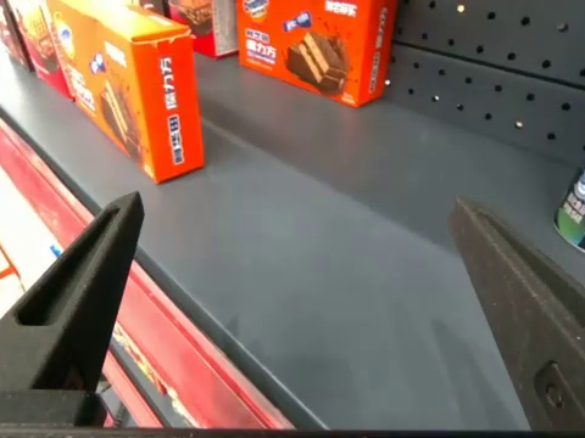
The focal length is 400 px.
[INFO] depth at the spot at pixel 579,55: 328 millimeters.
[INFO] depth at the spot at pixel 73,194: 307 millimeters.
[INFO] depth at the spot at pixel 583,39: 322 millimeters.
